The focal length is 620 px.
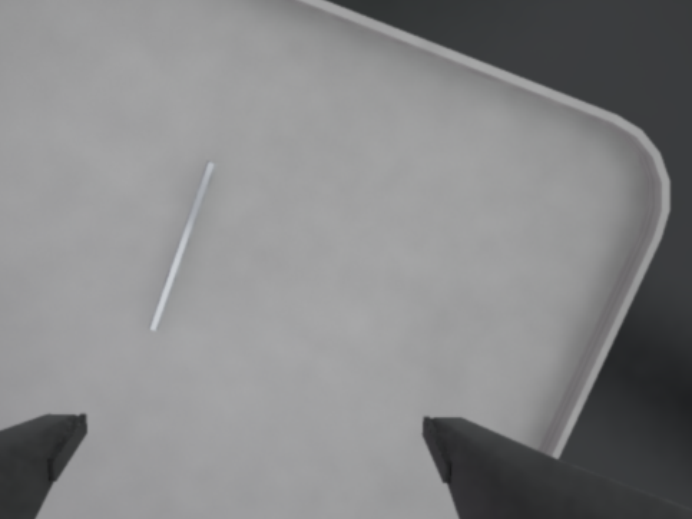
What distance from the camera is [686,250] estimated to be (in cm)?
26.1

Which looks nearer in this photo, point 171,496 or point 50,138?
point 50,138

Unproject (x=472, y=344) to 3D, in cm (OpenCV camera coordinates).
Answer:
(5.1, 3.5, 25.7)

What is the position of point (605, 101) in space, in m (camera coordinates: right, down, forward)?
(0.100, -0.061, 0.244)

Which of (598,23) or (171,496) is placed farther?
(171,496)

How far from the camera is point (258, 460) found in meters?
0.26

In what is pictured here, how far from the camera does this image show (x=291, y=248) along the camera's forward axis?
0.24m

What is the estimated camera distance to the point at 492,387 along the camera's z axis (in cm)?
26.2

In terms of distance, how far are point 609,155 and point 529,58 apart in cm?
4.9

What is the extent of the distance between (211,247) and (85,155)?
0.190ft

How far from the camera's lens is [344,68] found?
0.744 ft

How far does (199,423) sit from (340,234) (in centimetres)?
9.6

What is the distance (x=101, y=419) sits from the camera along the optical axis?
0.25 meters

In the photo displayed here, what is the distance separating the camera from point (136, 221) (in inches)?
9.07

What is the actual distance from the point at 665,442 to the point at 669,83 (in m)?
0.15

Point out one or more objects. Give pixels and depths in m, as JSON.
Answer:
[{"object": "tray", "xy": [295, 278], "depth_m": 0.242}]

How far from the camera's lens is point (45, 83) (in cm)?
21.6
